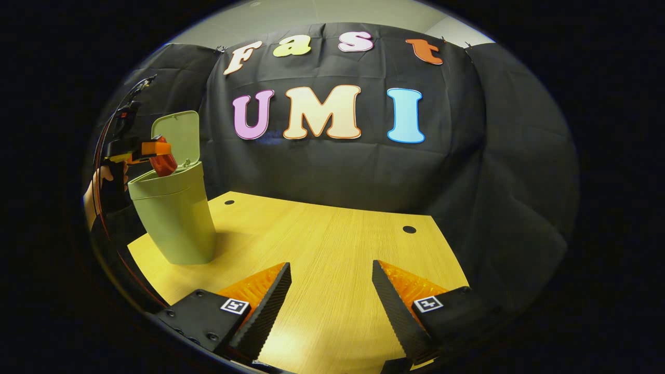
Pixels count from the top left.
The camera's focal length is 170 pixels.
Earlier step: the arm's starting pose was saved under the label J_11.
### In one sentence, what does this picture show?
A fisheye view shows two gripper fingers over a light wooden table, with an open green bin on the left and colorful letters spelling "Fast UMI" on a black cloth behind it.

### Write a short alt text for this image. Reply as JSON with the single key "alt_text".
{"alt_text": "Fisheye view of a gripper over a wooden table with a green bin and colorful letters on a black cloth backdrop"}

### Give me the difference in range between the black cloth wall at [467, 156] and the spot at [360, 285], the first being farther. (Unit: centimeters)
21.5

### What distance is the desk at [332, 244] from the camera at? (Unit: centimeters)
51.9

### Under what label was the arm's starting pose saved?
J_11

